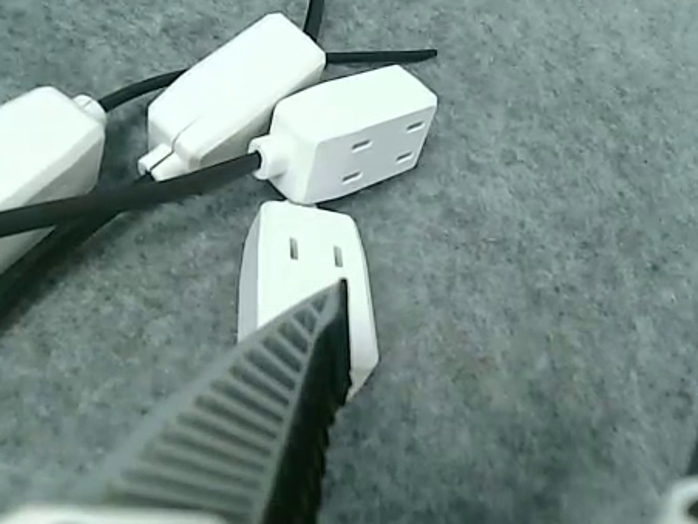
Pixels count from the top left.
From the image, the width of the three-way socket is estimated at 0.032 meters.
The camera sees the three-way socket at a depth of 0.183 meters.
